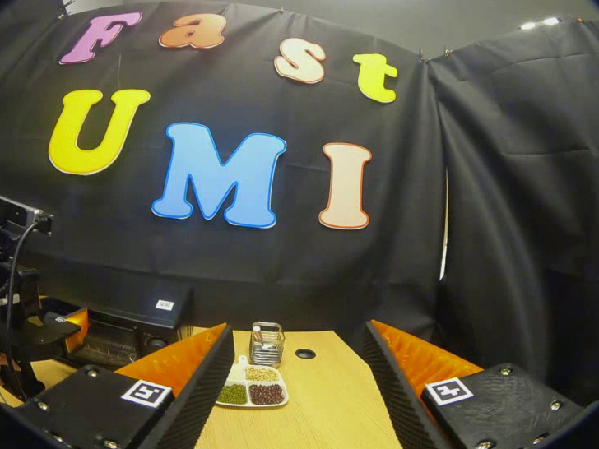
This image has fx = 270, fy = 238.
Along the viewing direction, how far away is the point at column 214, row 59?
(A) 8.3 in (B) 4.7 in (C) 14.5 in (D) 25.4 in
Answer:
(D)
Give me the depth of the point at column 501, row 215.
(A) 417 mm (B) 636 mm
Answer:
(B)
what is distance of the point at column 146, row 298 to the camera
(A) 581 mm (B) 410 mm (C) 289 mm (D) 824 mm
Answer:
(B)
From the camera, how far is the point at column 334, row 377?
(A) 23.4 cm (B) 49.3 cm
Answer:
(B)
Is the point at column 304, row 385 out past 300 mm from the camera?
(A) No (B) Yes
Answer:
(B)
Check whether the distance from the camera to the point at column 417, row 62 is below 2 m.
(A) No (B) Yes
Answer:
(B)
